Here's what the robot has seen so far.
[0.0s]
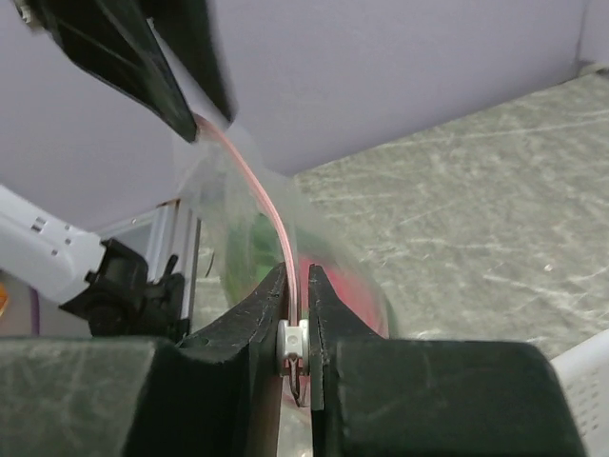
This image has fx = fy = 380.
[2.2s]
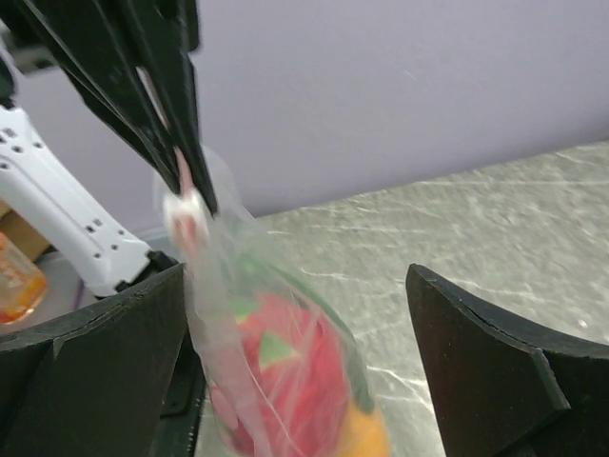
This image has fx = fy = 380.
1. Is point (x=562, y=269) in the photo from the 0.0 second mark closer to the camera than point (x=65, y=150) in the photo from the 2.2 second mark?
Yes
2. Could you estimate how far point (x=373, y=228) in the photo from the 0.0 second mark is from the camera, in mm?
About 521 millimetres
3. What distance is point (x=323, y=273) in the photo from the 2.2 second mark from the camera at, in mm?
About 548 millimetres
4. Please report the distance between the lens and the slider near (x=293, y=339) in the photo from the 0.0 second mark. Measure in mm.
About 103 millimetres
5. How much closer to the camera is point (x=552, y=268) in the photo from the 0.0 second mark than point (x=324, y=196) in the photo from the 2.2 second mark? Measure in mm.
308 millimetres
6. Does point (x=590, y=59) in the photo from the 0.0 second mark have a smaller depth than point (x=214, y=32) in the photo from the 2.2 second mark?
No
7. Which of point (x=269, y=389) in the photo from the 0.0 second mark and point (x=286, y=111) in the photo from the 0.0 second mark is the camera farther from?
Point (x=286, y=111) in the photo from the 0.0 second mark
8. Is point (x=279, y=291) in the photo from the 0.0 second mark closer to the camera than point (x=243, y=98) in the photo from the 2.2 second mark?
Yes
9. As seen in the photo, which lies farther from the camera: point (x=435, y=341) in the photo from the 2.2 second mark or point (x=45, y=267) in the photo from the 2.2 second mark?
Point (x=45, y=267) in the photo from the 2.2 second mark
